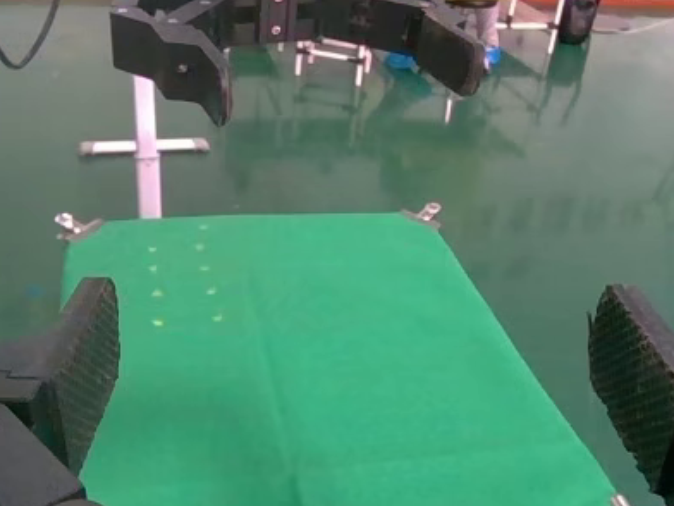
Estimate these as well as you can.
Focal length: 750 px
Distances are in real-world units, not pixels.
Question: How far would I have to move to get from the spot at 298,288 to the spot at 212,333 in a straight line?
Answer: 0.158 meters.

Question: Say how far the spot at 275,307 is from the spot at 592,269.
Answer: 1.679 meters.

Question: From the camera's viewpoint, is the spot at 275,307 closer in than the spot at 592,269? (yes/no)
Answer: Yes.

